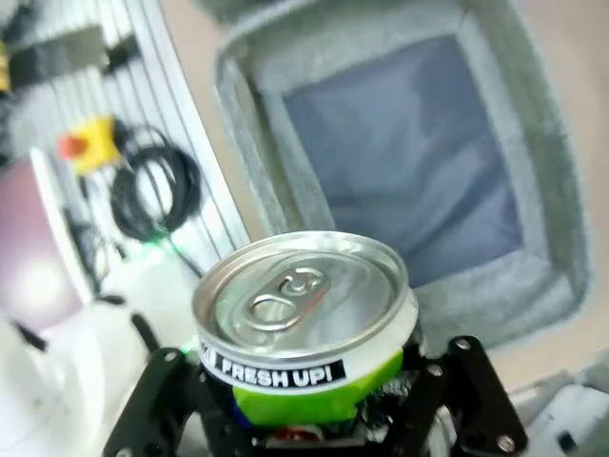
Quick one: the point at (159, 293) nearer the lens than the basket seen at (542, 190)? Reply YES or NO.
NO
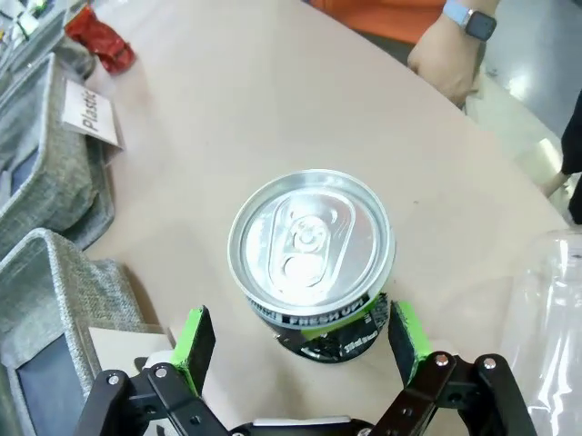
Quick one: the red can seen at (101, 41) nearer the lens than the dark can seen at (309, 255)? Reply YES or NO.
NO
